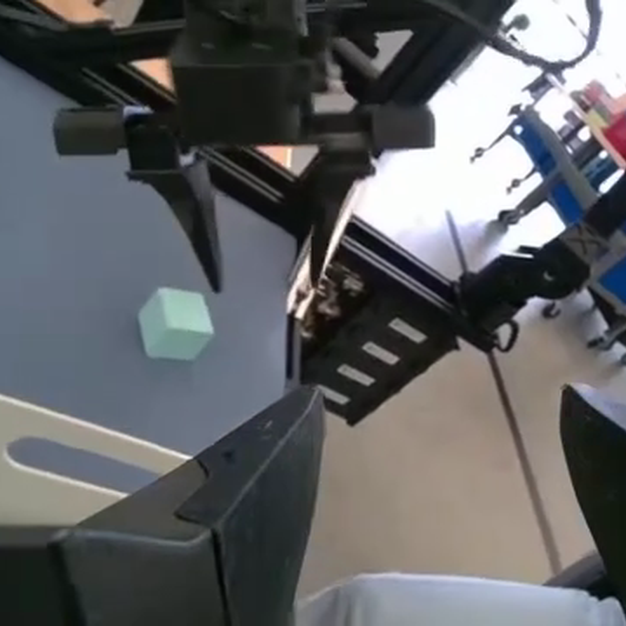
the light teal cube at pixel x=176, y=326_width (meters) = 0.04
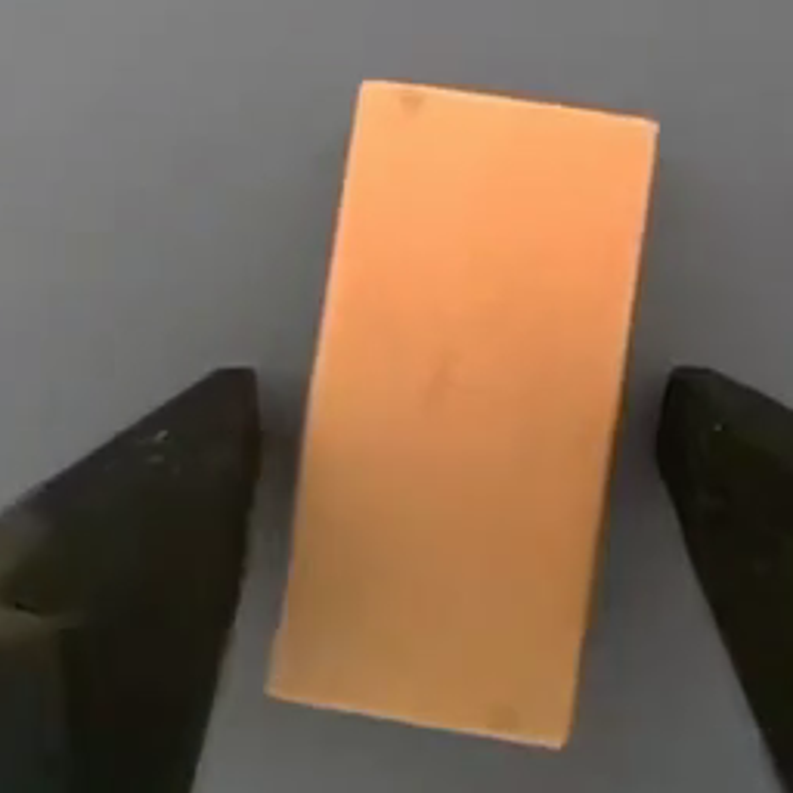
the orange bar at pixel x=463, y=410_width (meters) = 0.03
